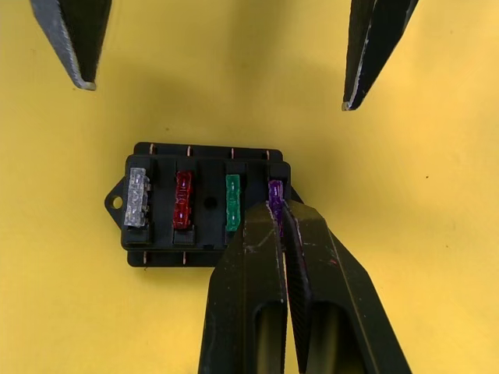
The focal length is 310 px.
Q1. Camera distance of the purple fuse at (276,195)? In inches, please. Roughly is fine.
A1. 4 inches

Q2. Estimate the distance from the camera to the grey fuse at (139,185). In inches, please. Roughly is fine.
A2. 4 inches

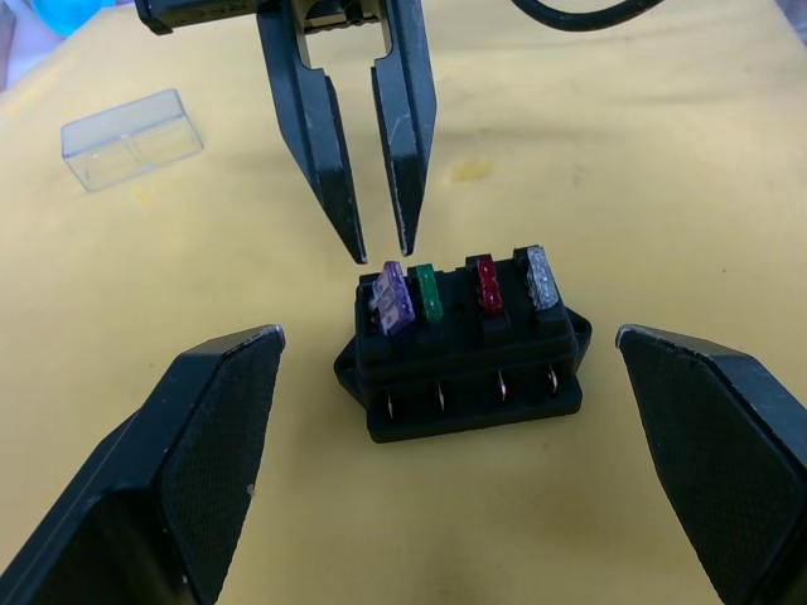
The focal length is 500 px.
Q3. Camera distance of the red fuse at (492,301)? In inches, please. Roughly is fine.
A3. 5 inches

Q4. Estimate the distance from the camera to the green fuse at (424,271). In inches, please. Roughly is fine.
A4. 6 inches

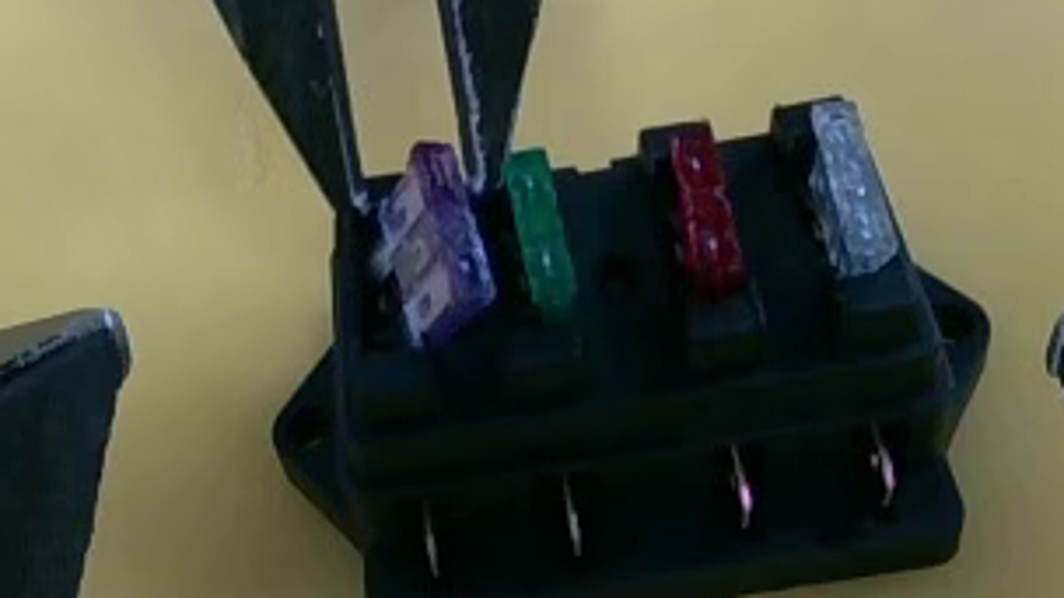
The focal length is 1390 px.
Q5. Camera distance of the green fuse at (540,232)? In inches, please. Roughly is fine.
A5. 5 inches

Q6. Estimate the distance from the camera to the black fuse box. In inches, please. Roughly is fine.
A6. 5 inches

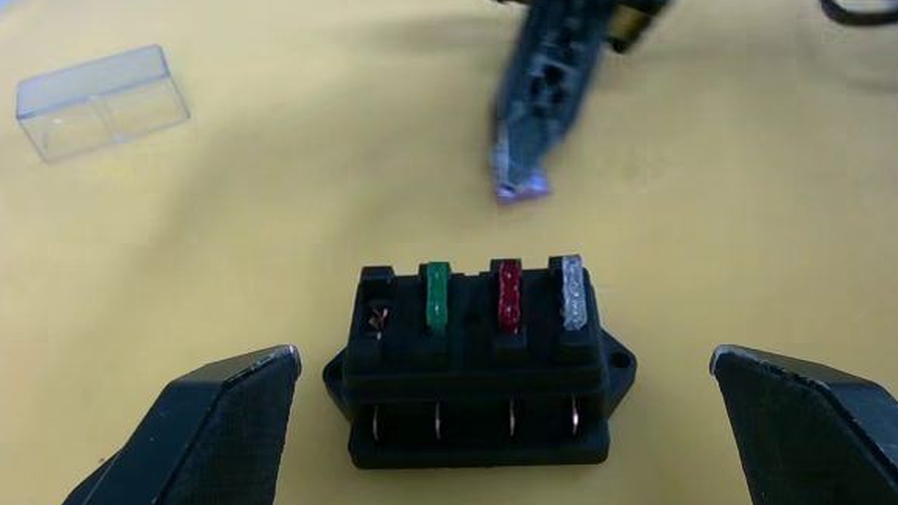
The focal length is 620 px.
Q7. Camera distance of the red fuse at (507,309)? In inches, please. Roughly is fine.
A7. 5 inches

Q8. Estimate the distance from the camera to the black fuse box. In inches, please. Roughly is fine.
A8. 5 inches

